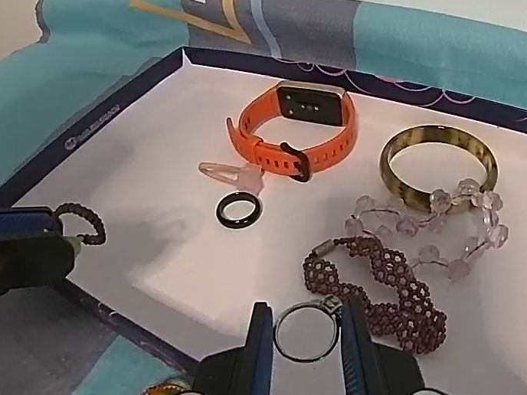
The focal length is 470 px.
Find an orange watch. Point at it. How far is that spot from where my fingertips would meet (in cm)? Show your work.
Where the fingertips would meet: pixel (307, 329), depth ≈ 12.9 cm
Orange watch: pixel (294, 100), depth ≈ 27.4 cm
Ahead = object depth - fingertip depth = 27.4 - 12.9 = 14.5 cm
Right of the fingertips ≈ -0.6 cm
Down from the fingertips ≈ -9.6 cm
Distance = sqrt(ahead^2 + right^2 + down^2) = sqrt(14.5^2 + (-0.6)^2 + (-9.6)^2) = 17.4 cm
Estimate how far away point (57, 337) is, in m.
0.189
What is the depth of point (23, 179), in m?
0.233
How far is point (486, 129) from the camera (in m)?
0.241
